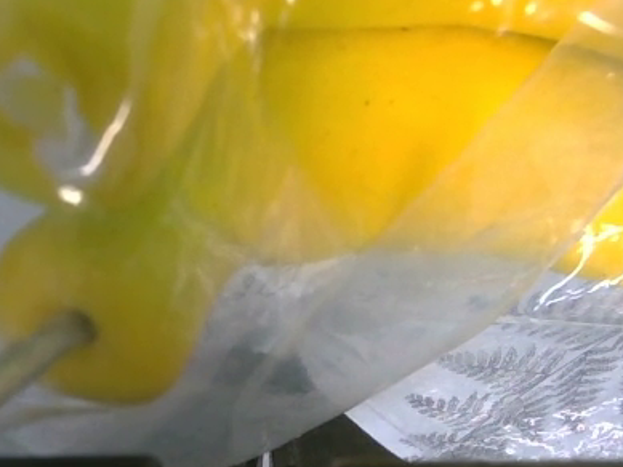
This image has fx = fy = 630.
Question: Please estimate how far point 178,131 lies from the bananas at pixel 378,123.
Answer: Approx. 3.6 centimeters.

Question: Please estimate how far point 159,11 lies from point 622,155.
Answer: Approx. 9.8 centimeters.

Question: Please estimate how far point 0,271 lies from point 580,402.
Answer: Approx. 17.4 centimeters.

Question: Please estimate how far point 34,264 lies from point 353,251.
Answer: Approx. 6.3 centimeters.

